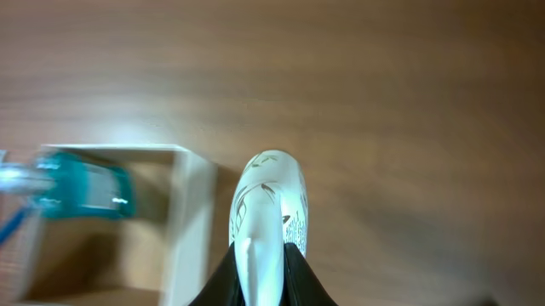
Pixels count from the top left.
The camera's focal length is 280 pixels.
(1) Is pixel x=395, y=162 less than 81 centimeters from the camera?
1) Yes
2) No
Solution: 1) Yes
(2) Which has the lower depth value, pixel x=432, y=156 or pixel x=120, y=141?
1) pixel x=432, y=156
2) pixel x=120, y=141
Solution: 1) pixel x=432, y=156
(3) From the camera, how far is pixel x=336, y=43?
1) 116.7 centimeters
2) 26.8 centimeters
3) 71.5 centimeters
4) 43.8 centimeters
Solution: 4) 43.8 centimeters
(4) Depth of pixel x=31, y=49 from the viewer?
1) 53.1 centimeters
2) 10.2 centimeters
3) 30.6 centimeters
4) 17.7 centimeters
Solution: 1) 53.1 centimeters
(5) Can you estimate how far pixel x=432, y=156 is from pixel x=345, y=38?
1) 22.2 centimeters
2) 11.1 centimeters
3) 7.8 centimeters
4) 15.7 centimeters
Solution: 1) 22.2 centimeters
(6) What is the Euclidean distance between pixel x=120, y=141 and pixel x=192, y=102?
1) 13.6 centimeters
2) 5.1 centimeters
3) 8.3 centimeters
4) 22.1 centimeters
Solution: 1) 13.6 centimeters
